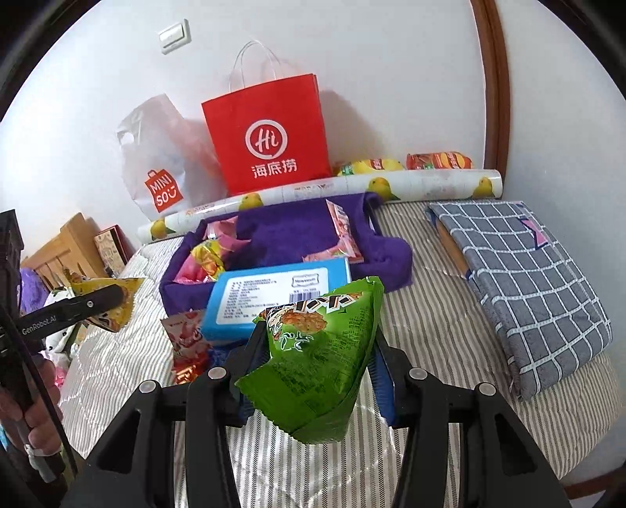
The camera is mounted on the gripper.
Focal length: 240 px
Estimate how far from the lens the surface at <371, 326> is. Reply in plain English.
Looking through the camera, the surface at <371, 326> is about 10.1 cm away.
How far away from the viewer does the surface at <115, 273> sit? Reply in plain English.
The picture puts the surface at <115, 273> at a depth of 71.7 cm.
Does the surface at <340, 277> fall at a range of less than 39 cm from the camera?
yes
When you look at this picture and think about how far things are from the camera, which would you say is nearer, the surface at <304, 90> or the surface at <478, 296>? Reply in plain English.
Between the surface at <304, 90> and the surface at <478, 296>, the one more in the foreground is the surface at <478, 296>.
